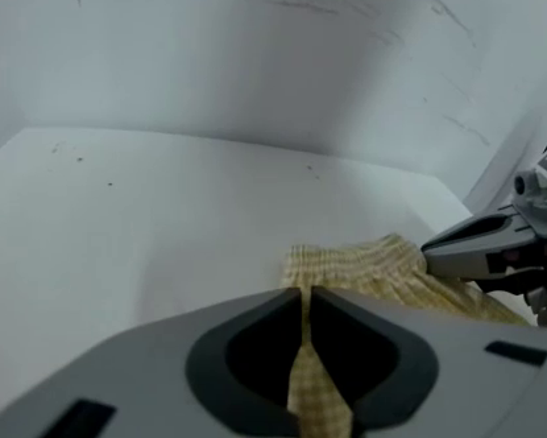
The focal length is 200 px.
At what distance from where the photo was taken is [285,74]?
209mm

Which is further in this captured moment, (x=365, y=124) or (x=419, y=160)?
(x=419, y=160)

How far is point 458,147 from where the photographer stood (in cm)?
33.3

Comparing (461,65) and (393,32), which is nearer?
(393,32)

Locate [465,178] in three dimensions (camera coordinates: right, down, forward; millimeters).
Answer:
(582, -107, 432)

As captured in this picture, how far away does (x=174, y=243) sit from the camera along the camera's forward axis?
16.6 cm

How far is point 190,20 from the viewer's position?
148 millimetres

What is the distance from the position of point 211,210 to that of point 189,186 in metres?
0.042

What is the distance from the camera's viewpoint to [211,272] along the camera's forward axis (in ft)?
0.520

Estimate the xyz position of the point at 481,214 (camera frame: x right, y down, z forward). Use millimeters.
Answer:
(212, 3, 141)

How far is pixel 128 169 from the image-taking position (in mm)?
203

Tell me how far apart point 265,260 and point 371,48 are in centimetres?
29.2

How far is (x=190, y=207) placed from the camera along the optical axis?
193mm

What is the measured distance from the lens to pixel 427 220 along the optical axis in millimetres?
259

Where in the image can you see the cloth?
[314, 384]

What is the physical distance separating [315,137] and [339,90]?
0.261ft

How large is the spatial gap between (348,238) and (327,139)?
16.8cm

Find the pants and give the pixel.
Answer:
(376, 265)

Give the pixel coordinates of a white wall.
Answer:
(274, 0)
